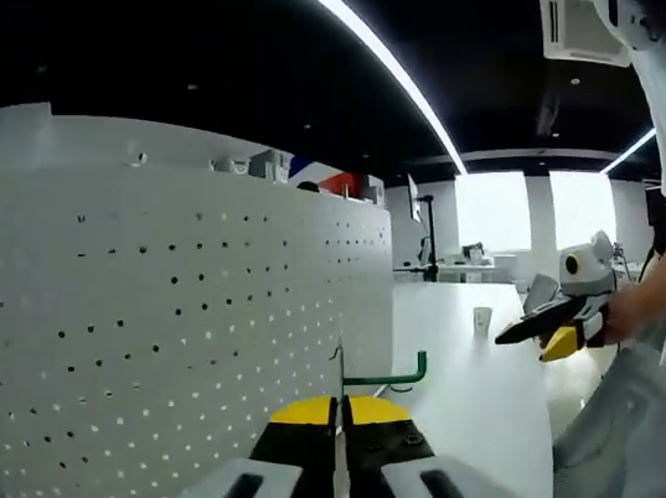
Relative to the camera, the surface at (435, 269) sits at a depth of 7 feet.
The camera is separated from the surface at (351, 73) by 8 feet.
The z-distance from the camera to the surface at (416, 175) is 18 feet.
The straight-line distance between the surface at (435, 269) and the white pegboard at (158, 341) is 7 feet.
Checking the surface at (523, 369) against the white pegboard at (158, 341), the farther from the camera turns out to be the surface at (523, 369).
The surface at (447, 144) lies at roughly 12 feet from the camera.
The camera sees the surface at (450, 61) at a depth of 7 feet.
